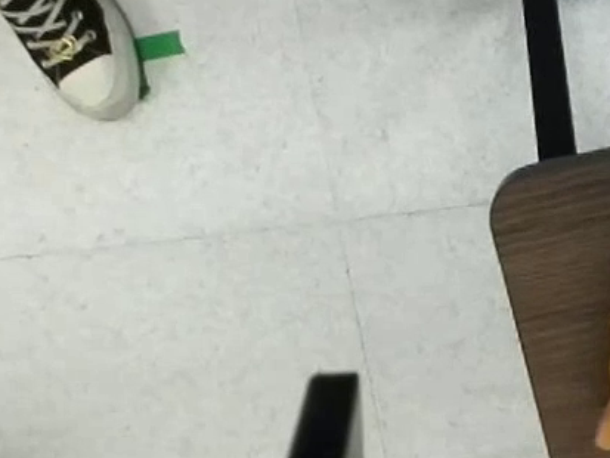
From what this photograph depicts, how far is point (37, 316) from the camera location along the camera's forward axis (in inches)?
54.34

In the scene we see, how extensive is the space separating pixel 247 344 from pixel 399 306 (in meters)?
0.196

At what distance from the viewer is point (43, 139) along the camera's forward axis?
1.295 meters

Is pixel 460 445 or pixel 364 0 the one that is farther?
pixel 460 445

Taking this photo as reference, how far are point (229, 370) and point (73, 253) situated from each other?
0.227m

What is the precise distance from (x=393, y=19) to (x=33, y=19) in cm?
35.4

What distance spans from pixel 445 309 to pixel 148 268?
0.353m

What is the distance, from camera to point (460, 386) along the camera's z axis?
1.255 metres

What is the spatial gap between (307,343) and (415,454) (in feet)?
0.623

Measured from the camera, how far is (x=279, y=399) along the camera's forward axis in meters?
1.328

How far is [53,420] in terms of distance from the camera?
142.4 centimetres

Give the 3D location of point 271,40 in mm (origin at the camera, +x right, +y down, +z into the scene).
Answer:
(-32, -197, 1176)

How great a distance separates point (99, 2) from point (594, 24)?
1.655 ft

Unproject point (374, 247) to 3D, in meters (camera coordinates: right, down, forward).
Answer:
(0.079, 0.021, 1.225)

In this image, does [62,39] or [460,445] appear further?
[460,445]

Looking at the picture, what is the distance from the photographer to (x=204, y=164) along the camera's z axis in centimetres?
125.0

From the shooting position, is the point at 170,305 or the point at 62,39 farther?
the point at 170,305

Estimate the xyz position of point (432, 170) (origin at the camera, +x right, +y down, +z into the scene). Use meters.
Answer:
(0.139, -0.063, 1.175)

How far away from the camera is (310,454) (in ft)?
0.437

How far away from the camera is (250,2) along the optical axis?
3.831ft

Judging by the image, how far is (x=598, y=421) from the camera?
0.420 metres
